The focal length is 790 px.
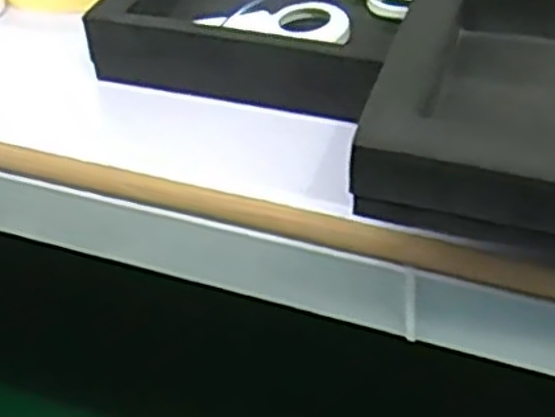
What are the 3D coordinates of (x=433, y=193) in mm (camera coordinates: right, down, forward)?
(51, -5, 260)

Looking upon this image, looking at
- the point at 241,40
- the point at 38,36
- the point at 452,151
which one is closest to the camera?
the point at 452,151

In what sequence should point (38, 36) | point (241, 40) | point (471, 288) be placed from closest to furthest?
1. point (471, 288)
2. point (241, 40)
3. point (38, 36)

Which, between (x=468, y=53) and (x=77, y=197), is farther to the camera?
(x=77, y=197)

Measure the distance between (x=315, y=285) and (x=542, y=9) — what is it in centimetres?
15.2

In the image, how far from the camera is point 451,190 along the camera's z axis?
0.843ft

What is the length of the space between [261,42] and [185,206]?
3.42 inches

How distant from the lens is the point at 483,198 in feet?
0.839

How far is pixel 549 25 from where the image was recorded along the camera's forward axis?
0.338 m

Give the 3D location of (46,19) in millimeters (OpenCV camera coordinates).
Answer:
(-140, -115, 479)

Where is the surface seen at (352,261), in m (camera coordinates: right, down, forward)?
(0.031, 0.022, 0.330)

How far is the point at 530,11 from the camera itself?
0.338 metres

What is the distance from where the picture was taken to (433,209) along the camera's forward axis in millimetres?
266

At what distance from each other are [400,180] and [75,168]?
0.559ft

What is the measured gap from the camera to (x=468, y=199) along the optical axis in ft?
0.847

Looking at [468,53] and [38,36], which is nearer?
[468,53]

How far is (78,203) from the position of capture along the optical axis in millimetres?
378

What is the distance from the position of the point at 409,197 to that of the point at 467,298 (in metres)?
0.080

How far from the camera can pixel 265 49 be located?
14.76 inches

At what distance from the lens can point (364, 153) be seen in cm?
25.6

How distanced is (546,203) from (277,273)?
140mm

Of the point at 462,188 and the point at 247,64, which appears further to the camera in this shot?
the point at 247,64

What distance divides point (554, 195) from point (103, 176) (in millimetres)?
202
